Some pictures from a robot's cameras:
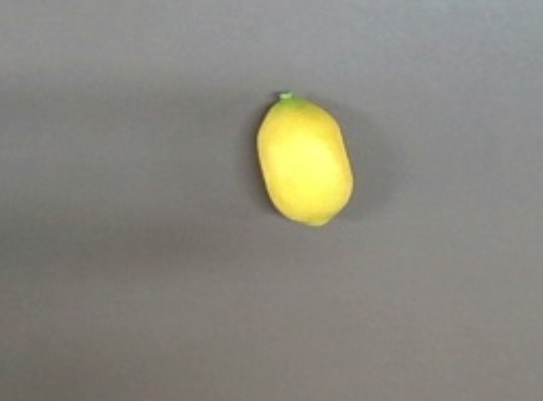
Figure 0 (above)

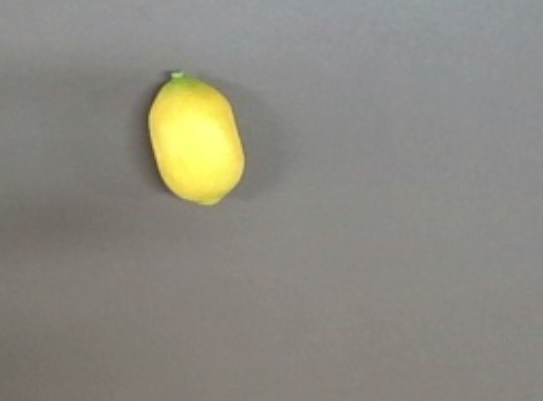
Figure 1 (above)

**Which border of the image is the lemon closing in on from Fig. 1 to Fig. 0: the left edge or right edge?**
right edge

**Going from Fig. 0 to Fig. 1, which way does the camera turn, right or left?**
right

